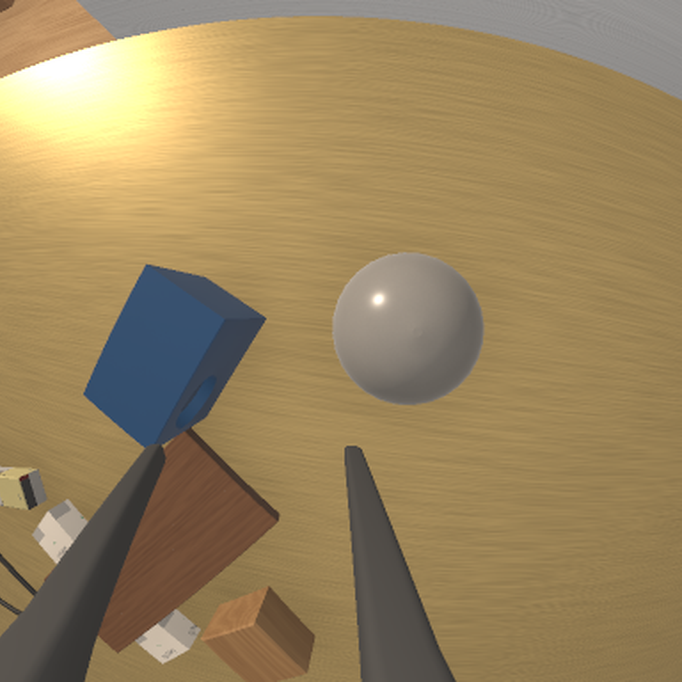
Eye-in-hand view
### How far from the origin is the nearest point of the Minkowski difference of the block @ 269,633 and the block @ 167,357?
11.9 centimeters

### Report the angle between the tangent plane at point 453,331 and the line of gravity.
64 deg

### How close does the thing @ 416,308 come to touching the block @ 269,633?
14.9 centimeters

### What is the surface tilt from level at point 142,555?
11 deg

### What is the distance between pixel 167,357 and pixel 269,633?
17.1 centimeters

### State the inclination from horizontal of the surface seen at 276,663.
1 deg

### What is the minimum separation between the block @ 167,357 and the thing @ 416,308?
3.9 centimeters

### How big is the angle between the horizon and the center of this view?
85 deg

